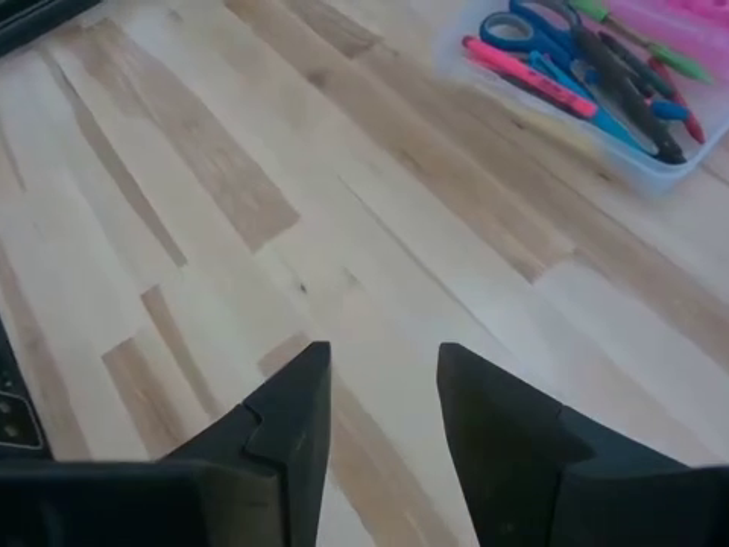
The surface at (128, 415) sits 321 mm from the camera.
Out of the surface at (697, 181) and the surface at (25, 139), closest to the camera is the surface at (697, 181).
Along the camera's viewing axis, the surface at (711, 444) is 283 mm out.
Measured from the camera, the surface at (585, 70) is 392 mm away.
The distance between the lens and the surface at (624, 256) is 340 mm.
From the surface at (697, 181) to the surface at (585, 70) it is 117 mm.
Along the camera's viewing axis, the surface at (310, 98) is 440 mm out.
